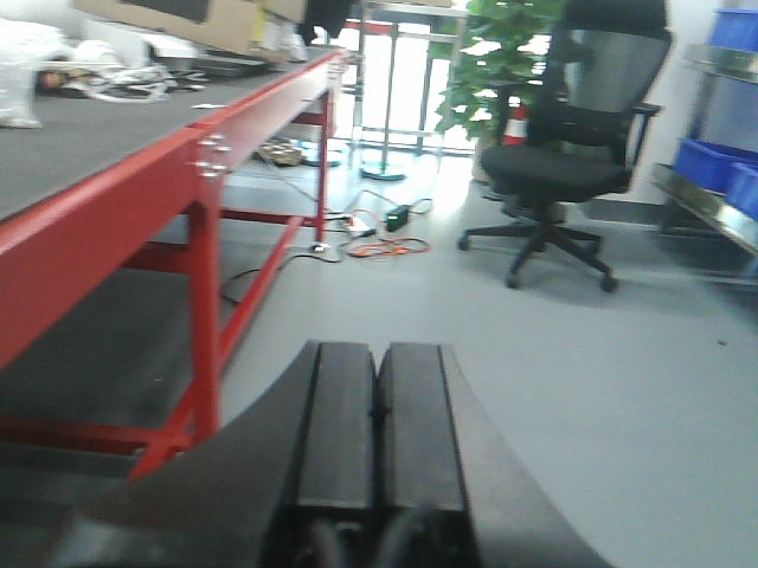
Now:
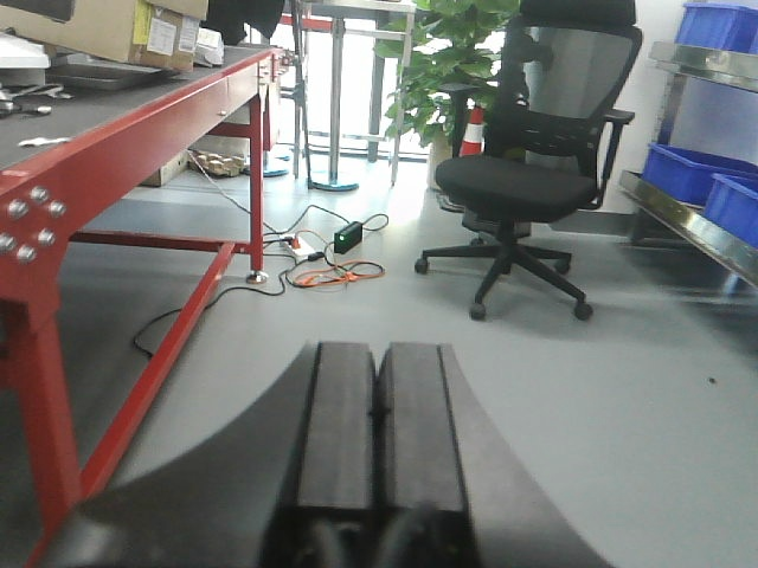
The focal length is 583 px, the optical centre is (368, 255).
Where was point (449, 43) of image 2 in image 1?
[497, 45]
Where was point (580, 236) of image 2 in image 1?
[614, 224]
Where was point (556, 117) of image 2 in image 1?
[590, 111]
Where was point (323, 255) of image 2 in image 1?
[375, 232]
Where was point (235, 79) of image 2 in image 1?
[314, 73]
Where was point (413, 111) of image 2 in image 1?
[460, 108]
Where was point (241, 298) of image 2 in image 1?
[305, 264]
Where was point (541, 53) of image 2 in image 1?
[583, 55]
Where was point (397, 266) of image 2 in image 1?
[441, 243]
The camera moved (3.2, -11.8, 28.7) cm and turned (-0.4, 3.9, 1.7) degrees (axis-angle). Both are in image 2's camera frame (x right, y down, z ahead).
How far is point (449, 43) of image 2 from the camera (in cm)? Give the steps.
Same point in image 1: (497, 45)
Lens distortion: small
Corrected for the turn = (497, 45) rotated by (0.4, -3.9, -1.7) degrees = (450, 40)
Parallax in y = 40 − 43 = -3 px, too small to triangulate
Depth by eye ≈ 294.9 cm
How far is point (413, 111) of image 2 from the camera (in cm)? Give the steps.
Same point in image 1: (460, 108)
Lens distortion: small
Corrected for the turn = (460, 108) rotated by (0.4, -3.9, -1.7) degrees = (415, 103)
Parallax in y = 103 − 111 = -8 px, too small to triangulate
Depth by eye ≈ 312.5 cm
